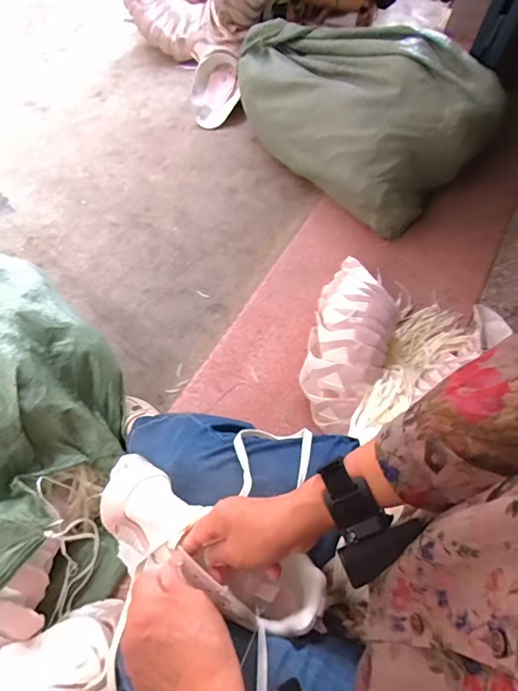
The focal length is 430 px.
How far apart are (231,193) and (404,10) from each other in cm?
151.9

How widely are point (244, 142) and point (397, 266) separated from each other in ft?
2.21

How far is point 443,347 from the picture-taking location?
1.01 meters

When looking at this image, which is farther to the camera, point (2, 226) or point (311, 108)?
point (2, 226)

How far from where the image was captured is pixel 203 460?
18.95 inches

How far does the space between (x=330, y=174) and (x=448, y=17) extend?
4.747 ft

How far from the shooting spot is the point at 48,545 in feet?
2.46

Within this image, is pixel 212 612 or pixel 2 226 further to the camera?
pixel 2 226

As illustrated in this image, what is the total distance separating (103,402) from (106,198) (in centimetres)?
71.2

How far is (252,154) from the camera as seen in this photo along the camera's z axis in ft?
4.36

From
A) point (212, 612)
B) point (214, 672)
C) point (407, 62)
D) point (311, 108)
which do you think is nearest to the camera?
point (214, 672)

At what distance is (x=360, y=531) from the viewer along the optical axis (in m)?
0.35

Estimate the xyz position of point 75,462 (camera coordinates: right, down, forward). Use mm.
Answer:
(-321, 204, 787)

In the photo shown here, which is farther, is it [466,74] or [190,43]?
[190,43]

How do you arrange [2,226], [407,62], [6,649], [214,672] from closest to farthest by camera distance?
[214,672] < [6,649] < [407,62] < [2,226]

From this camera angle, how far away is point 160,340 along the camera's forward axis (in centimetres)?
103.3

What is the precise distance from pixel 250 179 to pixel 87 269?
58.3 centimetres

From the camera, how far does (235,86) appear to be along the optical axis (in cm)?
139.6

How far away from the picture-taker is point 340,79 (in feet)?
3.53

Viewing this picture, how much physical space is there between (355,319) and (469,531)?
627 mm

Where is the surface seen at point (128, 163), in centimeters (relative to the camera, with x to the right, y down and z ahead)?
(-42.0, -58.8, 135.4)

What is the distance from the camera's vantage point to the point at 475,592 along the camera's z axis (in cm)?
28.4

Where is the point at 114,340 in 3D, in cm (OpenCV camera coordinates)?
(-34.7, -1.5, 104.8)
